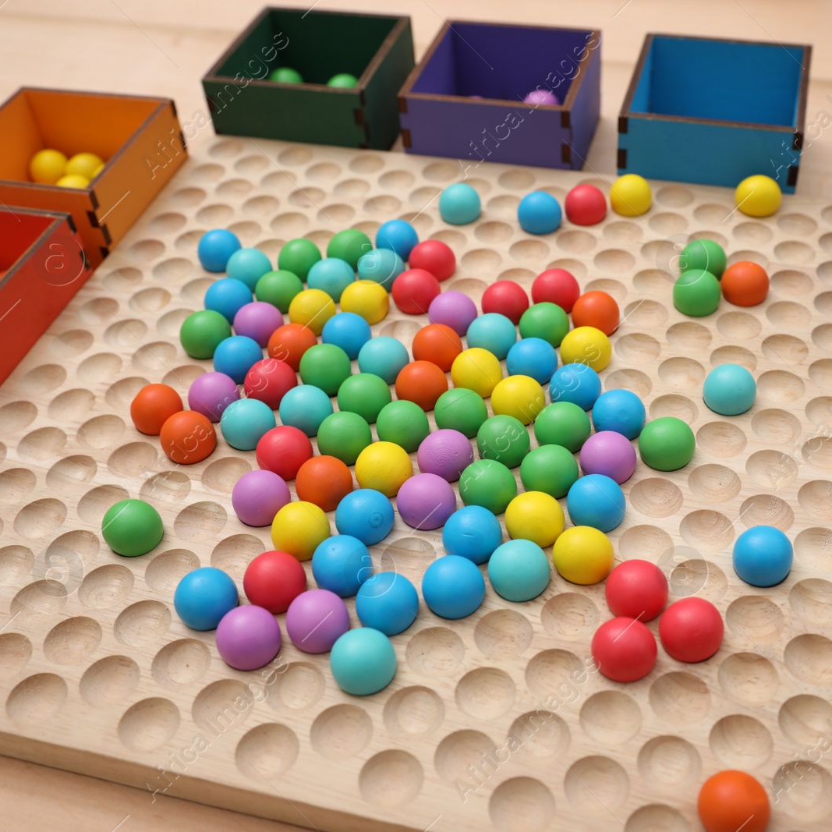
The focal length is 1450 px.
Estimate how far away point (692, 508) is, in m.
0.329
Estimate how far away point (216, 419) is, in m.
0.351
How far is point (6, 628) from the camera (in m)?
0.314
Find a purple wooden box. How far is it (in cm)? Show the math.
Pixel: (495, 91)
Opposite edges: (401, 104), (598, 86)
Size in pixels = sqrt((598 - 401)^2 + (104 - 86)^2) = 198 px
Actual size ≈ 5.7 cm
Depth = focal length * actual size / size in pixels = 1450 * 5.7 / 198 = 41.7 cm
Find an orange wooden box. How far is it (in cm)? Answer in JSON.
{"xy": [71, 132], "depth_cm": 42.7}
